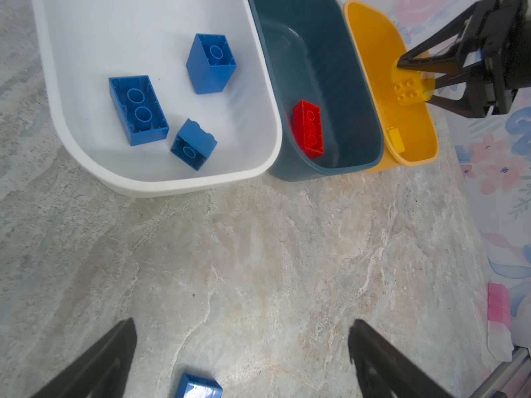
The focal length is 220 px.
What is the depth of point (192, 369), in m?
0.186
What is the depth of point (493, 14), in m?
0.221
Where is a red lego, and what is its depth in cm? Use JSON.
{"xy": [307, 125], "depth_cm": 28.1}
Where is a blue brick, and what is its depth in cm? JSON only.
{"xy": [194, 143], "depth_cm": 19.1}
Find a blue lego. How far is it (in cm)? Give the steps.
Pixel: (210, 61)
Endpoints: (187, 70), (232, 55)
Size in the image = √((232 − 187)² + (70 − 55)²) = 47 px
Physical size ≈ 4.7 cm
Depth = focal length × physical size / size in the image = 220 × 4.7 / 47 = 22.0 cm
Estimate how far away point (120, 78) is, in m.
0.183
